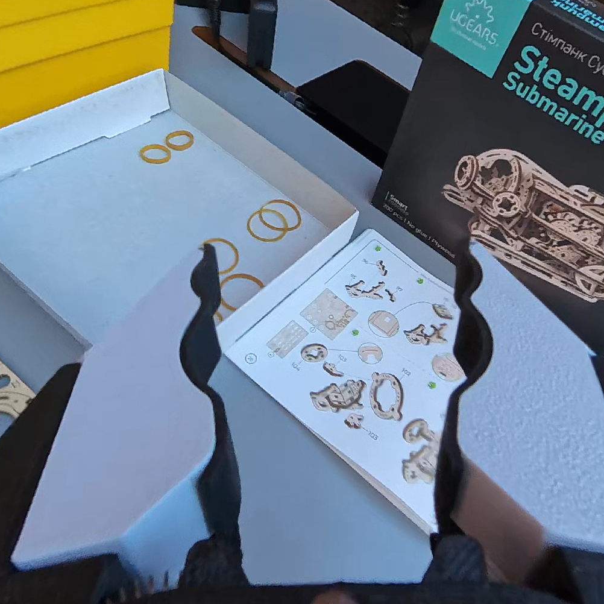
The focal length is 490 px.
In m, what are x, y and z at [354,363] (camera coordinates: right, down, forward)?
(0.032, 0.035, 0.284)

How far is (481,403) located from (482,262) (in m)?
0.047

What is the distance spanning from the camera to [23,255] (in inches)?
11.59

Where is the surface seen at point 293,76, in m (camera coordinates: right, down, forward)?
(-0.005, -0.208, 0.440)

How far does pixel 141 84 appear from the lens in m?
0.351

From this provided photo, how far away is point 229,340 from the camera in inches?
10.83

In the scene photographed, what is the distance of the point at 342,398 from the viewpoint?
27.1cm

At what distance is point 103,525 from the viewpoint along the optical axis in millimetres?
67

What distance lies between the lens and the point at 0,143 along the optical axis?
30.5 centimetres

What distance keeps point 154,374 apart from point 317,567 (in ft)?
0.587

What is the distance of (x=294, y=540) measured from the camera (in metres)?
0.233

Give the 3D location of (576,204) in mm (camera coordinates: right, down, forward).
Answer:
(150, -54, 250)

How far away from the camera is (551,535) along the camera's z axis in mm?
60

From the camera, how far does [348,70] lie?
1.504ft
